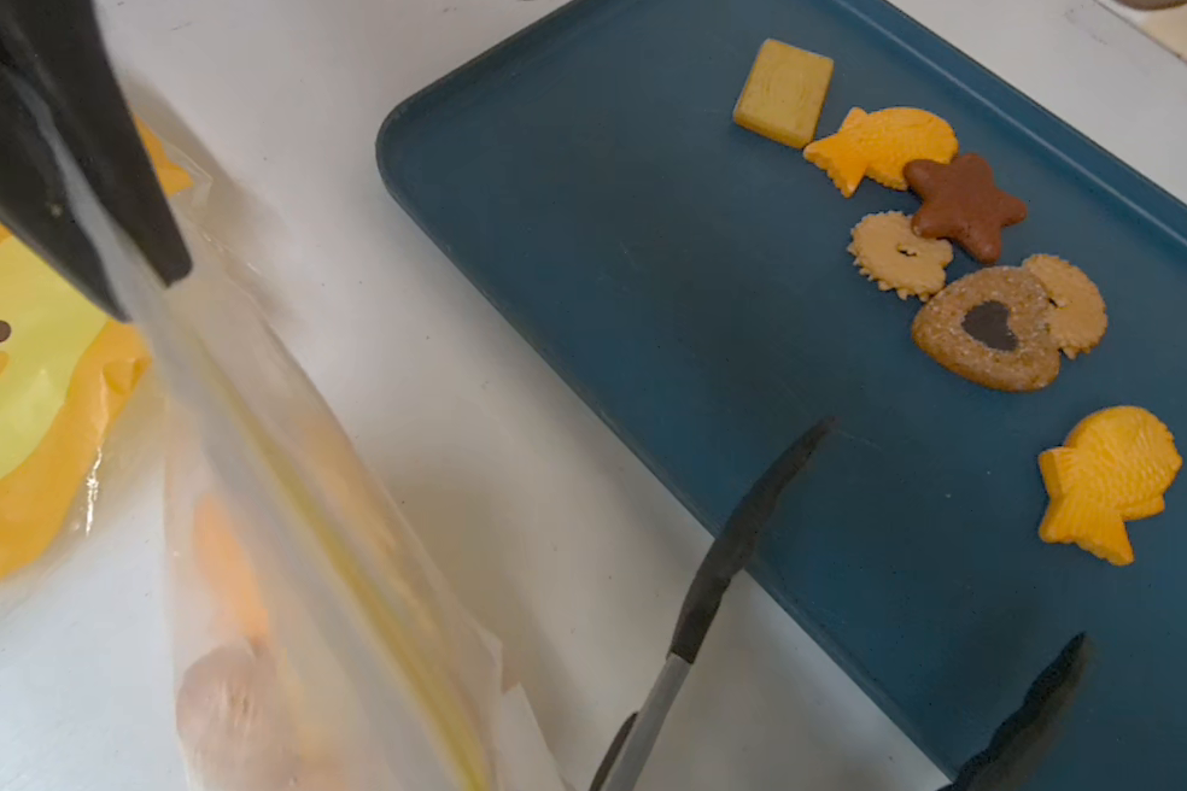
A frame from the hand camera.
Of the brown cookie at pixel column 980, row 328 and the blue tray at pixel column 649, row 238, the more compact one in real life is the brown cookie.
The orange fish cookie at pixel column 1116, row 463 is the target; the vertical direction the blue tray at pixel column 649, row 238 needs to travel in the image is down.
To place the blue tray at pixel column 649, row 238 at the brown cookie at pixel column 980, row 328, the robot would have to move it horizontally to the right in the image.
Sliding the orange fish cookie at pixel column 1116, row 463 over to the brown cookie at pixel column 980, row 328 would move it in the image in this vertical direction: up.
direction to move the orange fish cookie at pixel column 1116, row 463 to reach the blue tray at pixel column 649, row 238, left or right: left
